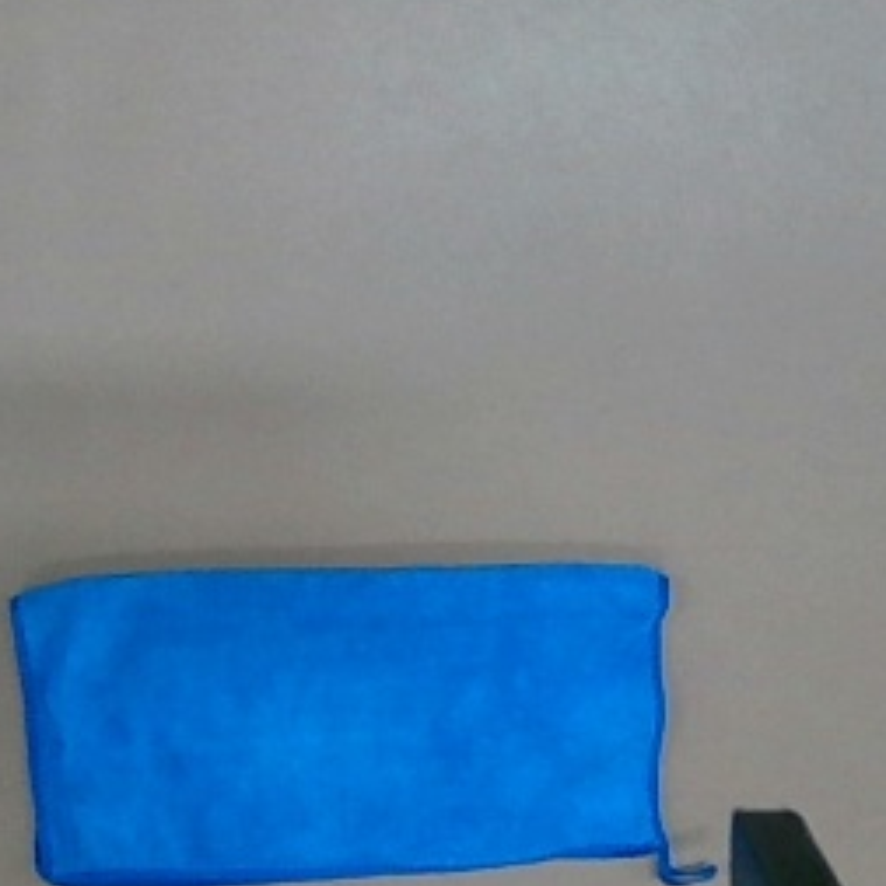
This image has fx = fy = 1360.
**Question:** Please check if the blue cloth's width goes beyond 9cm. Write 1 for yes and 0 for no.
**Answer:** 1

